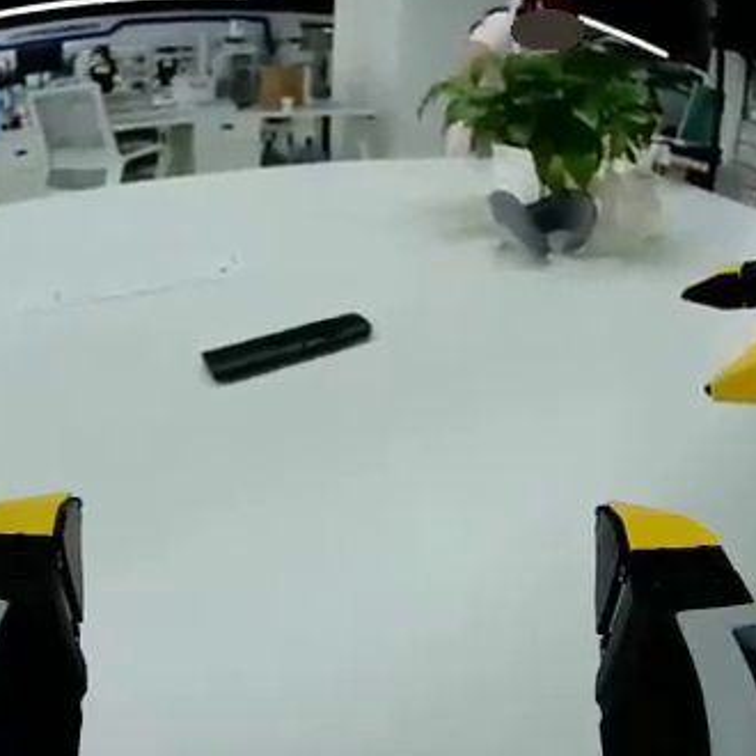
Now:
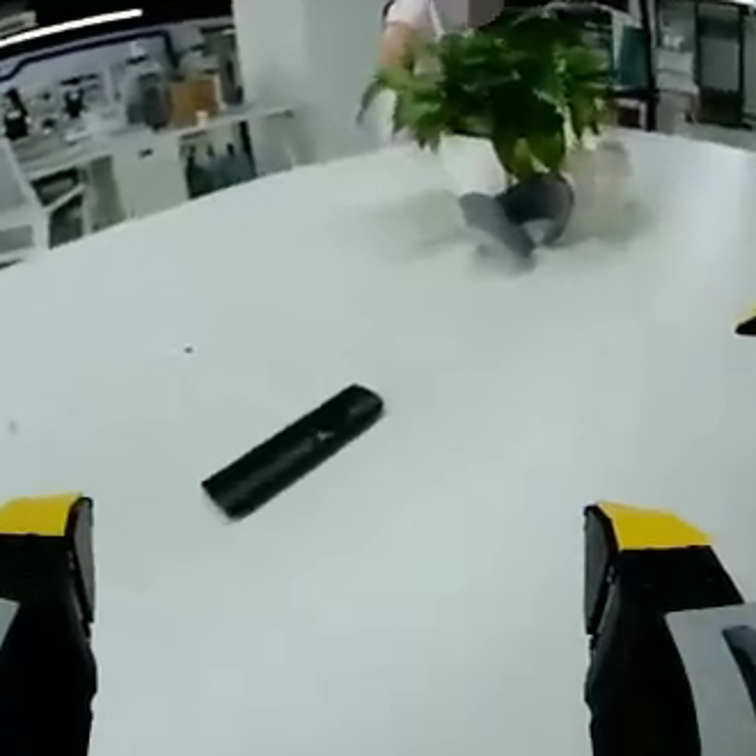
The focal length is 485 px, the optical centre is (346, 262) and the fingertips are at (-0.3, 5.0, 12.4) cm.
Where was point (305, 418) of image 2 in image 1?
[304, 326]
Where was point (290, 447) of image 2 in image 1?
[284, 343]
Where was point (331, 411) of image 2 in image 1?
[327, 325]
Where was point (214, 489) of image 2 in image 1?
[210, 359]
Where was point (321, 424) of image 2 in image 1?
[316, 332]
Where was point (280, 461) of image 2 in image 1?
[272, 350]
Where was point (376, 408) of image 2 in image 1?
[365, 332]
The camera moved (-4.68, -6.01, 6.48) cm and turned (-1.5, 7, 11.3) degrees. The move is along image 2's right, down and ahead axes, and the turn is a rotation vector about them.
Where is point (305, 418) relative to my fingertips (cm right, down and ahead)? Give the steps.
Match in image 1: (304, 326)
Lens distortion: small
Corrected for the turn = (304, 326) rotated by (1.5, -7, -11.3) degrees = (256, 327)
Parallax in y = 327 - 418 = -91 px
Pixels from centre = 327 - 262 = 65 px
Depth = (focal length · move down - pixels from centre · move ahead) / parallax = (485 · (-6.01) - 65 · 6.48) / (-91) = (-2914.85 - 421.2) / (-91) = -3336.05 / (-91) = 36.7 cm
Right of the camera ≈ -3.2 cm
Down from the camera ≈ 12.2 cm
Offset = (right, down, depth) - fingertips = (-3.2, 12.2, 36.7) - (-0.3, 5.0, 12.4) = (-2.9, 7.2, 24.3) cm
Between the fingers? no
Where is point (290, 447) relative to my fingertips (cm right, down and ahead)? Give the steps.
Match in image 1: (284, 343)
Lens distortion: too large to triangulate
Estimated depth ≈ 33.0 cm
Right of the camera ≈ -4.1 cm
Down from the camera ≈ 13.3 cm
Offset = (right, down, depth) - fingertips = (-4.1, 13.3, 33.0) - (-0.3, 5.0, 12.4) = (-3.8, 8.3, 20.6) cm
Between the fingers? no
